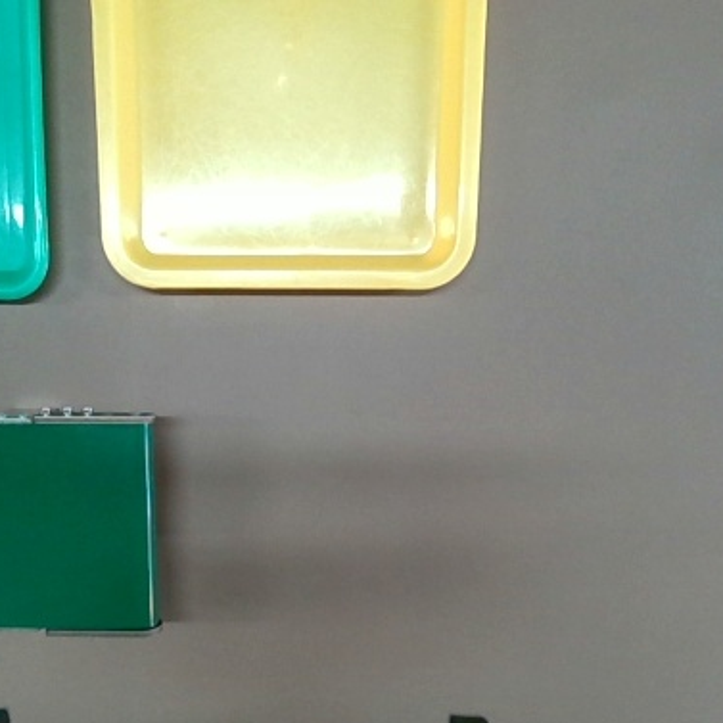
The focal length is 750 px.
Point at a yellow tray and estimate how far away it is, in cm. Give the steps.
Position in the image: (280, 116)
Opposite edges: (98, 145), (480, 145)
Span in pixels = 480 - 98 = 382 px
Actual span ≈ 26.6 cm
Depth = focal length · actual span / span in pixels = 750 · 26.6 / 382 = 52.2 cm
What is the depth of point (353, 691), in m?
0.619
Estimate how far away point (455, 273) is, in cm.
53.0
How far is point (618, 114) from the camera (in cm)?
53.1
